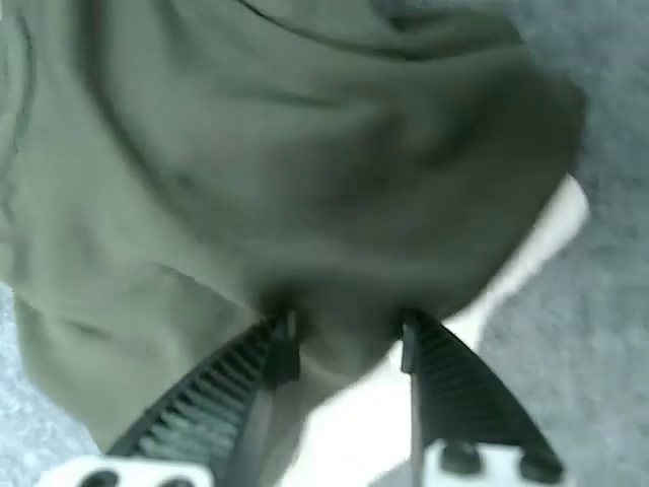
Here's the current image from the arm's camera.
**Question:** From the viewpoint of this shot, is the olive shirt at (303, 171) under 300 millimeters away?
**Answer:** Yep

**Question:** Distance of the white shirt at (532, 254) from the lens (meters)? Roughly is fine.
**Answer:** About 0.15 meters.

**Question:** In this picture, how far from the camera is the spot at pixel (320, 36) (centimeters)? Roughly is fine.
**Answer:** The camera is 12 centimeters from the spot at pixel (320, 36).

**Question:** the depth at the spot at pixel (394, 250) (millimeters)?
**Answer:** Roughly 129 millimeters from the viewpoint.

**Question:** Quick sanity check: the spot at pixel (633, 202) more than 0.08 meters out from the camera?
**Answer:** Yep

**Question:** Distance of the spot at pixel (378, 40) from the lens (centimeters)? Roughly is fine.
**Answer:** That's 12 centimeters.

